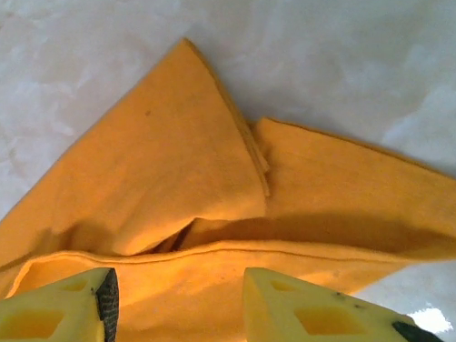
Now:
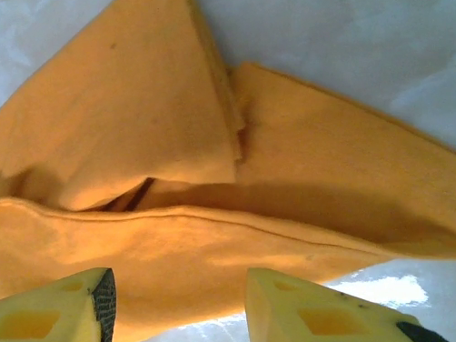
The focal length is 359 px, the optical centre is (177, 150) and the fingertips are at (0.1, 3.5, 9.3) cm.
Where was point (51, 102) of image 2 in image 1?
[95, 164]
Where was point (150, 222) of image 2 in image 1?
[194, 258]
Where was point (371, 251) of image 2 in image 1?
[387, 260]
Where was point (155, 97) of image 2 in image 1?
[191, 152]
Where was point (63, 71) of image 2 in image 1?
[103, 137]
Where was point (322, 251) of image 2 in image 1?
[346, 266]
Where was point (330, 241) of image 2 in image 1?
[351, 256]
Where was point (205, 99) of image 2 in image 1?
[236, 150]
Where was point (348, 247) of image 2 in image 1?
[367, 260]
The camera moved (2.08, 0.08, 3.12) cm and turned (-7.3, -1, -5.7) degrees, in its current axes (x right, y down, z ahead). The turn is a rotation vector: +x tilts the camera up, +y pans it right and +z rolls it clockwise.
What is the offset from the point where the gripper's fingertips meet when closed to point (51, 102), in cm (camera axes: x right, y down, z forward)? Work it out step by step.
Same point in image 1: (95, 164)
Lens distortion: small
With the camera's turn undone = (95, 164) rotated by (7.3, 1, 5.7) degrees = (102, 110)
Parallax in x = 102 - 51 = 51 px
Pixels from centre = 102 - 177 = -75 px
Depth = (focal length * move right - pixels from centre * move ahead) / parallax = (359 * 2.08 - (-75) * 3.12) / 51 = (746.72 - (-234)) / 51 = 980.72 / 51 = 19.2 cm
Right of the camera = (x - centre x) * depth / focal length = (51 - 177) * 19.2 / 359 = -6.7 cm
Down from the camera = (y - centre y) * depth / focal length = (102 - 150) * 19.2 / 359 = -2.6 cm
Offset = (right, down, depth) - fingertips = (-6.7, -2.6, 19.2) - (0.1, 3.5, 9.3) = (-6.8, -6.1, 9.9) cm
Between the fingers? no
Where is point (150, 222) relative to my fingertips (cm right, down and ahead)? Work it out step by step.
Same point in image 1: (194, 258)
Lens distortion: small
With the camera's turn undone = (194, 258) rotated by (7.3, 1, 5.7) degrees = (191, 211)
Parallax in x = 191 - 150 = 41 px
Pixels from centre = 191 - 177 = 14 px
Depth = (focal length * move right - pixels from centre * move ahead) / parallax = (359 * 2.08 - 14 * 3.12) / 41 = (746.72 - 43.68) / 41 = 703.04 / 41 = 17.1 cm
Right of the camera = (x - centre x) * depth / focal length = (150 - 177) * 17.1 / 359 = -1.3 cm
Down from the camera = (y - centre y) * depth / focal length = (222 - 150) * 17.1 / 359 = 3.4 cm
Offset = (right, down, depth) - fingertips = (-1.3, 3.4, 17.1) - (0.1, 3.5, 9.3) = (-1.4, -0.1, 7.8) cm
Between the fingers? no
